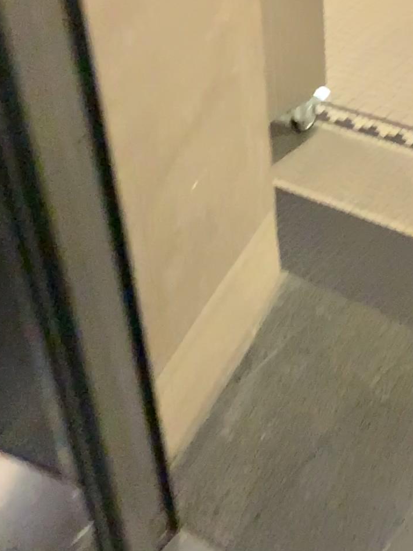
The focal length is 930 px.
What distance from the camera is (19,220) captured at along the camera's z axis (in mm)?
911

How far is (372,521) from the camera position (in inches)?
57.8

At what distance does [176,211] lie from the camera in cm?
144

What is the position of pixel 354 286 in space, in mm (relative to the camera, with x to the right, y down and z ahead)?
(306, 22, 1908)

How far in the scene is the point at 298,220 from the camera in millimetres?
2093

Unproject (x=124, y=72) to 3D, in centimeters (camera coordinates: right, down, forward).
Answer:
(-11, -27, 122)

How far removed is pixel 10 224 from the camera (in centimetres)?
91

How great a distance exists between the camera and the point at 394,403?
1649 mm

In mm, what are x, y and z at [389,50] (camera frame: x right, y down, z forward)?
(563, -690, 2778)

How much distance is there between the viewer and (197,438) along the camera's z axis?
1.64 metres

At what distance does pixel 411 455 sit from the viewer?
1.55 meters

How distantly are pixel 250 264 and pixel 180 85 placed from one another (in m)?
0.54

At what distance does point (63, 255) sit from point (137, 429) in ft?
1.13

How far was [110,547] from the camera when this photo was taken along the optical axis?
1.24 meters
